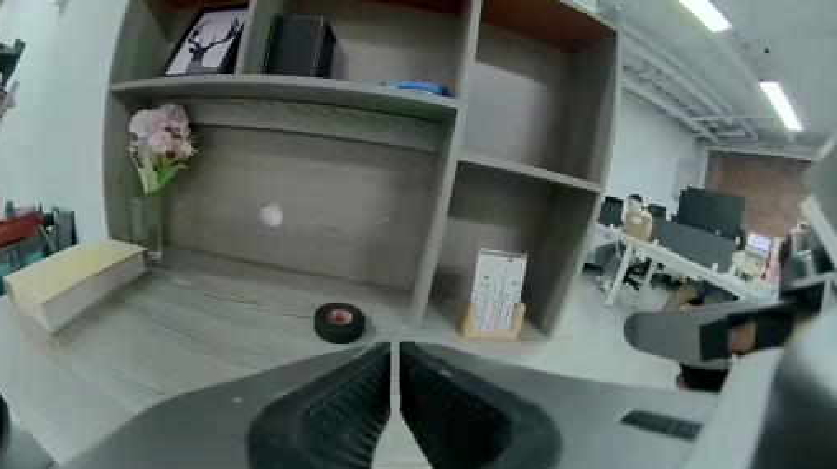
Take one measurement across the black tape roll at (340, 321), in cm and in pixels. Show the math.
Real size ≈ 7.0 cm
Edge pixels: (315, 323), (364, 323)
Apparent size = 364 - 315 = 49 px
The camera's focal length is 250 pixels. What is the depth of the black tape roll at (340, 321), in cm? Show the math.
Distance from the camera = focal length * real size / apparent size = 250 * 7.0 / 49 = 35.7 cm
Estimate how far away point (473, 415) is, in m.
0.06
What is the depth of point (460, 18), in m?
0.34
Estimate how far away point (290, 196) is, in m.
0.46
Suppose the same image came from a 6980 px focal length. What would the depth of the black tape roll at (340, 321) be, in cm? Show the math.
Distance from the camera = focal length * real size / apparent size = 6980 * 7.0 / 49 = 997.1 cm
